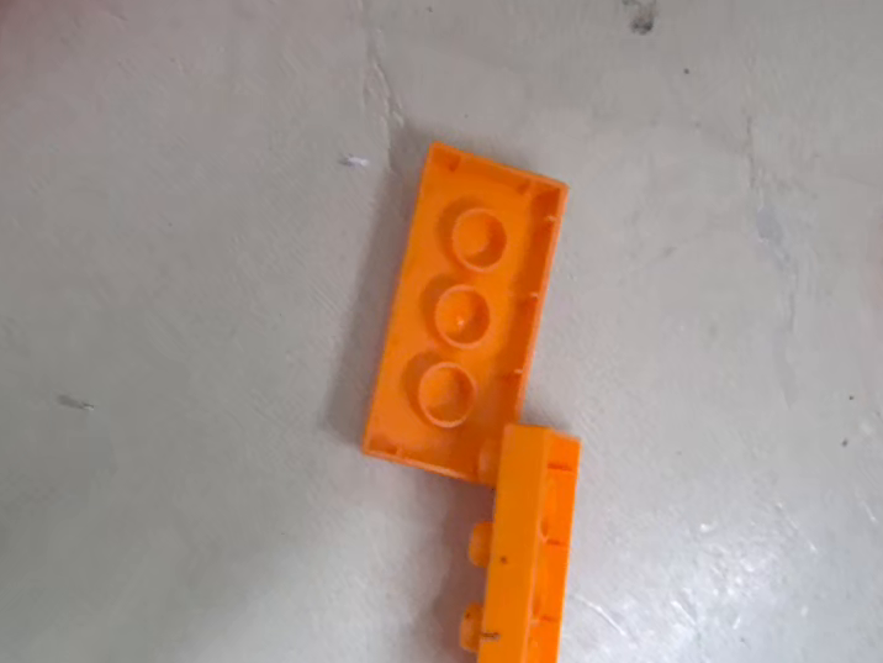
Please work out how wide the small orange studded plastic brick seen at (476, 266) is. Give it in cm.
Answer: Around 3.2 cm across.
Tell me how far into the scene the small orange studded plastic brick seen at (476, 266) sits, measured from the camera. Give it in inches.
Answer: The camera is 7.1 in from the small orange studded plastic brick seen at (476, 266).
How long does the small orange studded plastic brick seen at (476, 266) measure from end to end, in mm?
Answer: About 64 mm, I think.
